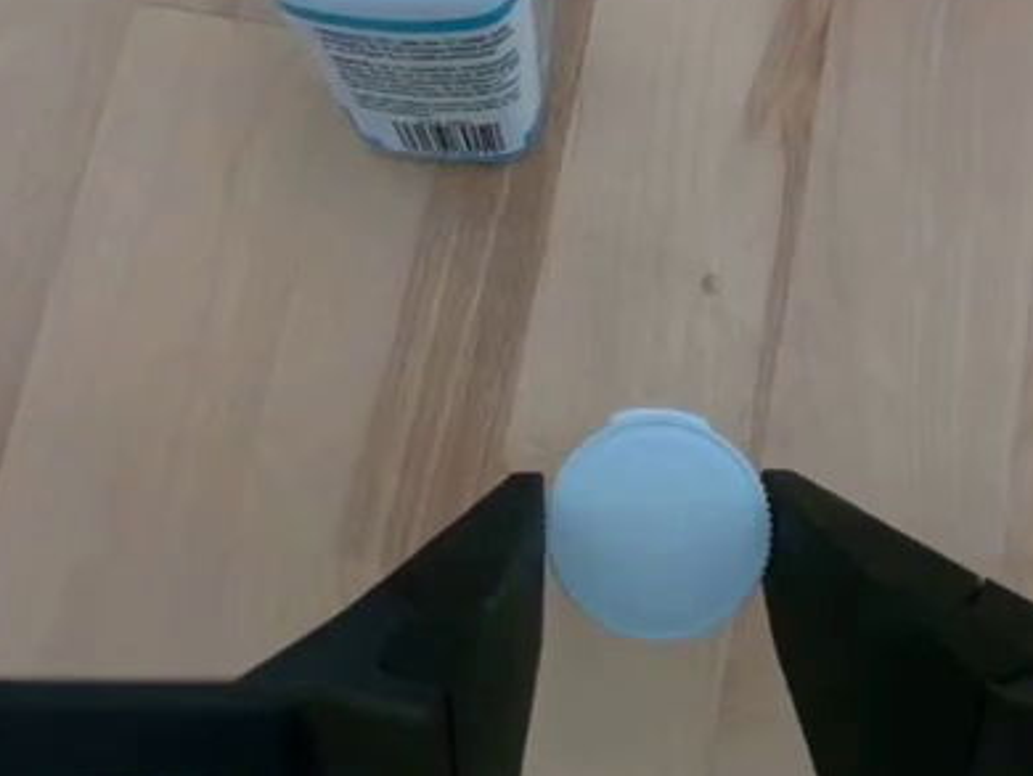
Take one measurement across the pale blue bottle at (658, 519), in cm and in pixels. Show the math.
Actual size: about 2.6 cm
Edges: (658, 409), (658, 639)
Apparent size = 639 - 409 = 230 px
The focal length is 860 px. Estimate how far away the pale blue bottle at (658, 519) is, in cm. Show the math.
Depth = focal length * actual size / apparent size = 860 * 2.6 / 230 = 9.7 cm
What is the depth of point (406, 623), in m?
0.065
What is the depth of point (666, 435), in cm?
10.0
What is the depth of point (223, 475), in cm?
16.0
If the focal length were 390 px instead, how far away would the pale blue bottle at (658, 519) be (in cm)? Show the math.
Depth = focal length * actual size / apparent size = 390 * 2.6 / 230 = 4.4 cm
